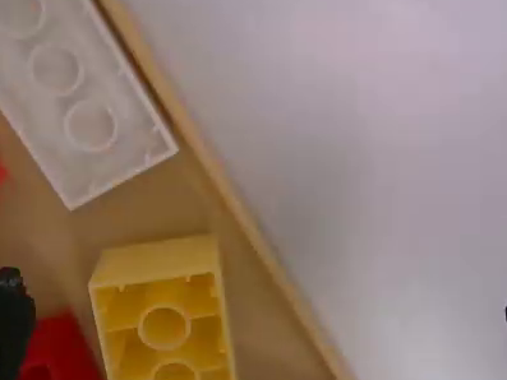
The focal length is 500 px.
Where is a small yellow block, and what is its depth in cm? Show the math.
Location: (157, 292)
Opposite edges: (101, 344), (227, 326)
Span in the image = √((227 - 101)² + (344 - 326)²) = 127 px
Actual span ≈ 3.2 cm
Depth = focal length × actual span / span in the image = 500 × 3.2 / 127 = 12.6 cm
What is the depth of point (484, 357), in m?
0.168
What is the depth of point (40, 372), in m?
0.127
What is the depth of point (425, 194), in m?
0.153
